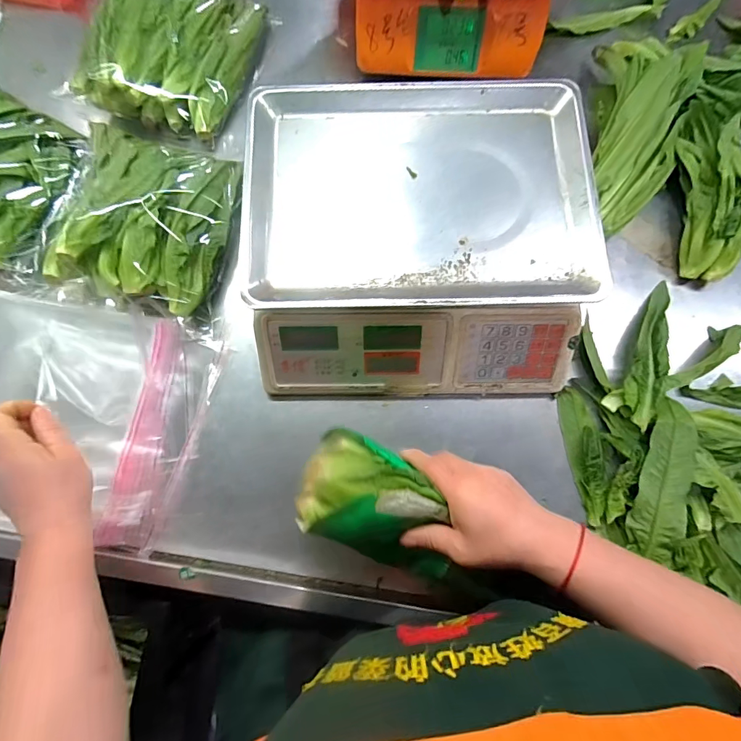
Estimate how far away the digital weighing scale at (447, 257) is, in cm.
44.3
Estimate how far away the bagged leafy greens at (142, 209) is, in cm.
46.5
